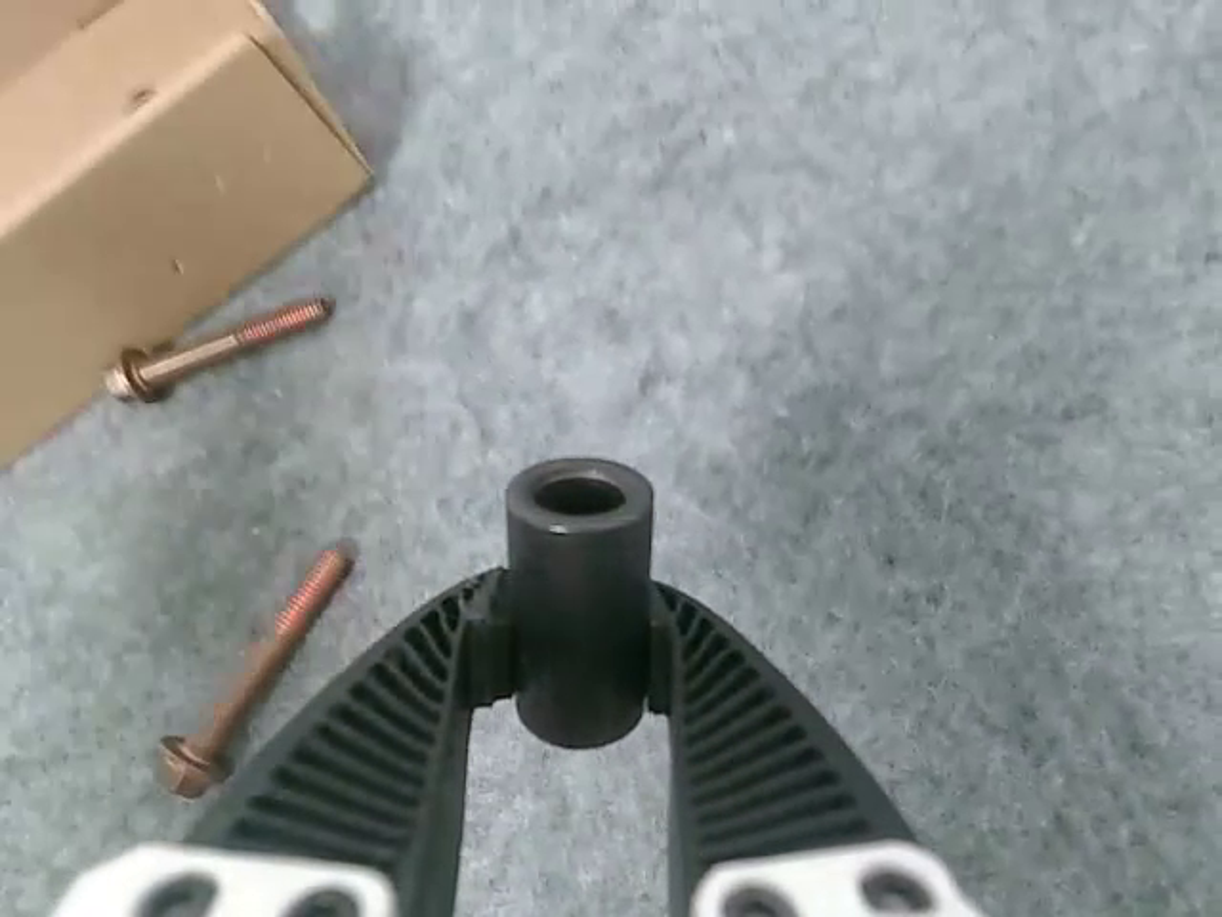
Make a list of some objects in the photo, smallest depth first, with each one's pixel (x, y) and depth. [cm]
copper bolt: [189, 767]; 22.9 cm
brown cardboard box: [161, 153]; 24.9 cm
copper bolt: [138, 375]; 28.2 cm

